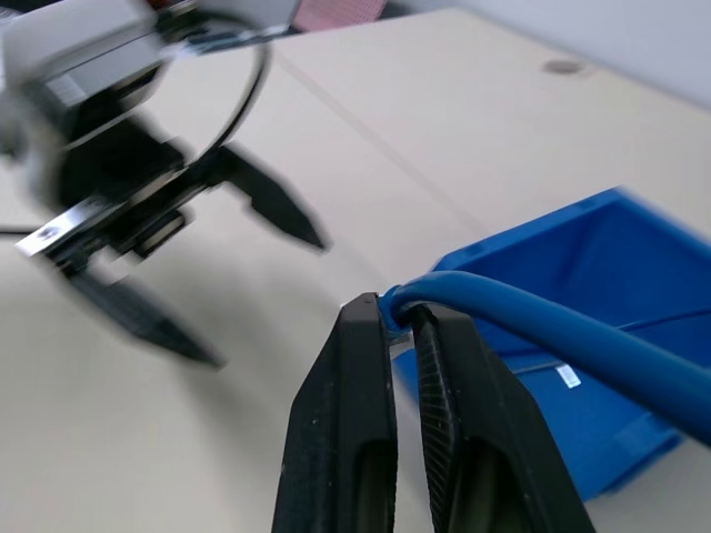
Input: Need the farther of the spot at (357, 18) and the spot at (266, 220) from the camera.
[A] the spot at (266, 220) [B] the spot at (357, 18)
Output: B
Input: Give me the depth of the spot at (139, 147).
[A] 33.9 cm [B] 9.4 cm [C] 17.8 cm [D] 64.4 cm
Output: C
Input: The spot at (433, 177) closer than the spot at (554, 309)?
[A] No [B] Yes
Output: A
